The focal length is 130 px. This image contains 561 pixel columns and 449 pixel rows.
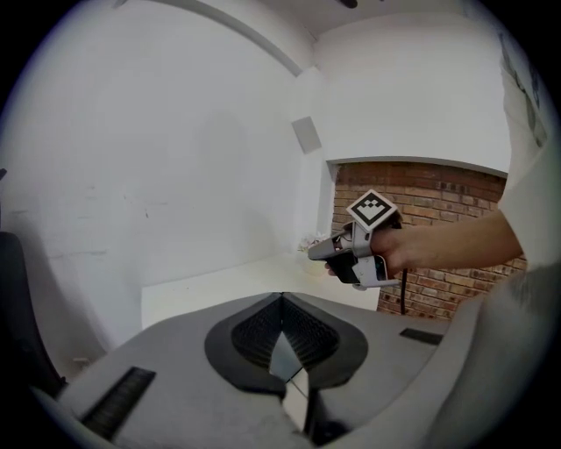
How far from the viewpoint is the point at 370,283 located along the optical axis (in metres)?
0.17

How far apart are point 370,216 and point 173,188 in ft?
1.97

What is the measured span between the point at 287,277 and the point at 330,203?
67.5 centimetres

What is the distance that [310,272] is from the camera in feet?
2.10

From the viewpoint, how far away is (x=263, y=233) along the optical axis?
75.5cm

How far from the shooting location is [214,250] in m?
0.55

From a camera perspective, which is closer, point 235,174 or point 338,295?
point 338,295

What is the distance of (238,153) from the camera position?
0.57 meters

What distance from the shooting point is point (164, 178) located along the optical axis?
1.215 feet

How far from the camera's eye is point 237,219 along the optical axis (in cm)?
62.6

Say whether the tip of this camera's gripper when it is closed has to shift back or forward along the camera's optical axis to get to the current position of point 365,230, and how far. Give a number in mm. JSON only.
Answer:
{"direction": "forward", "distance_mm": 78}

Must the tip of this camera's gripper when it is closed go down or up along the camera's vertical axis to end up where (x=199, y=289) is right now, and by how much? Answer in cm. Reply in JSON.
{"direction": "down", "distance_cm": 19.1}

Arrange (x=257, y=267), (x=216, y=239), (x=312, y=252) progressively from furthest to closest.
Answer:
1. (x=257, y=267)
2. (x=216, y=239)
3. (x=312, y=252)

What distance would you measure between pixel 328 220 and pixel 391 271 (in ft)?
2.87

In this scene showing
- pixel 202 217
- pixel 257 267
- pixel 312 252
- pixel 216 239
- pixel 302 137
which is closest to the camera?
pixel 312 252

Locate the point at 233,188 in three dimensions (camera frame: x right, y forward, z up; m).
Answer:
(-0.228, 0.586, 0.168)

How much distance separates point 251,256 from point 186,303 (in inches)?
16.17

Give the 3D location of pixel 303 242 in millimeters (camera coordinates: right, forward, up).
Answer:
(109, 668, -96)

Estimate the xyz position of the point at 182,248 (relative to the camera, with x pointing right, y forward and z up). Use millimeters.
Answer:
(-398, 451, -99)

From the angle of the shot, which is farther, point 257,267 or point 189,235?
point 257,267

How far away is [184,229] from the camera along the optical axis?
1.483 ft

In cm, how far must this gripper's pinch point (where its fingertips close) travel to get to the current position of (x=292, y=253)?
84.5

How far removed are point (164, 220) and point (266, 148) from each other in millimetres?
617

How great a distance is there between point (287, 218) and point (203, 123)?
713 mm

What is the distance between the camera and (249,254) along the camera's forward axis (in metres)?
0.70

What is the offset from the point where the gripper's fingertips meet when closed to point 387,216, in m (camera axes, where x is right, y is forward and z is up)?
(0.154, 0.062, 0.065)

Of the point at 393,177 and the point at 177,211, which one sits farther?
the point at 393,177
